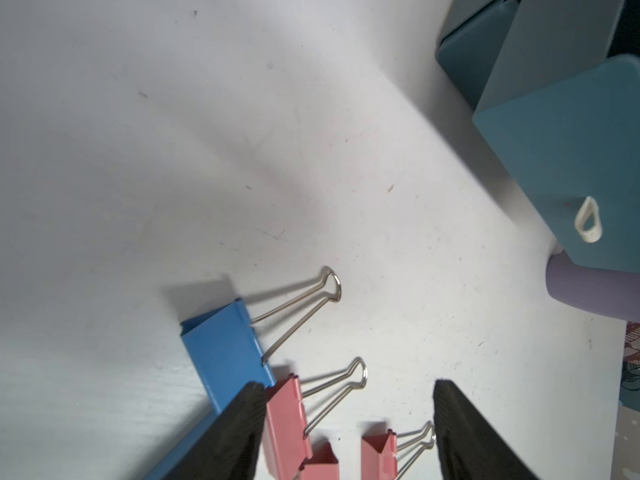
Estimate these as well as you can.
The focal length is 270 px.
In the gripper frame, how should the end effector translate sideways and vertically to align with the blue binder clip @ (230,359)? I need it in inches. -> Left by 2.4 in, down by 1.1 in
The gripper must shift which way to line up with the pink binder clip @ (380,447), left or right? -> Right
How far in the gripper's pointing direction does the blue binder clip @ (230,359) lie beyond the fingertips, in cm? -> 3.6 cm
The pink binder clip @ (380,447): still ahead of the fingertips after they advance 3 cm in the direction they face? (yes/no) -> Yes
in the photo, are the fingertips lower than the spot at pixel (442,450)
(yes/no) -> No
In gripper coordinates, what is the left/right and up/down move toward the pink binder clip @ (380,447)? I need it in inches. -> Right by 0.9 in, down by 5.1 in
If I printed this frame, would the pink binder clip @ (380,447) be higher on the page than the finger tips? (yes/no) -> No
